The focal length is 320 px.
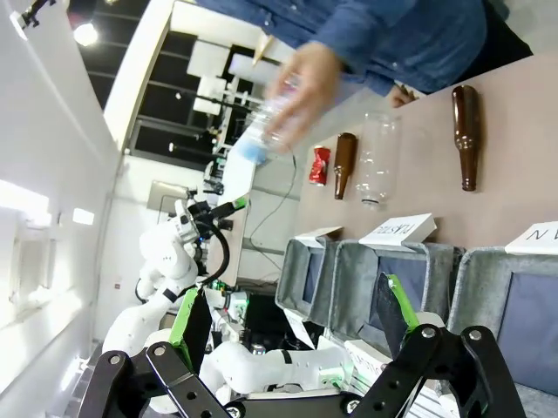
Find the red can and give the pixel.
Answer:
[322, 166]

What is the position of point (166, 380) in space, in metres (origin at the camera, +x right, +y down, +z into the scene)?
(-0.032, 0.049, 0.084)

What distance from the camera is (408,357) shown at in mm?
84

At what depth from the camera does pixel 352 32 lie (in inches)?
14.02

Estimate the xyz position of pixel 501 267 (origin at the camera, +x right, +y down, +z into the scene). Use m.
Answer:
(0.308, 0.067, 0.347)

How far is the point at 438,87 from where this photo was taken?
575mm

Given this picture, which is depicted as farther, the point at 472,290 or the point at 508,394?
the point at 472,290

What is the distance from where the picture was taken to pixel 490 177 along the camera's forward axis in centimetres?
40.5

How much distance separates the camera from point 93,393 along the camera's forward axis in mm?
74

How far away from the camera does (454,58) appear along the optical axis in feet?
1.59

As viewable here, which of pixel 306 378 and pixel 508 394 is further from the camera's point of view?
pixel 306 378

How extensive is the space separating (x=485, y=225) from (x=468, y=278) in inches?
4.36

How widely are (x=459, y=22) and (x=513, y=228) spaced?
0.37 m

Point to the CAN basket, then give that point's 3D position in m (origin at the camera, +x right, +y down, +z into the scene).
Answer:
(506,297), at (0.318, 0.109, 0.343)

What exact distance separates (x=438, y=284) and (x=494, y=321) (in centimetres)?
10.8

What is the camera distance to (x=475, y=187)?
43.3 cm

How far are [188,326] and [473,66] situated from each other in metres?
0.68

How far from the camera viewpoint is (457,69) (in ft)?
1.65

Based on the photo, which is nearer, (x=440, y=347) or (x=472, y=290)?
(x=440, y=347)
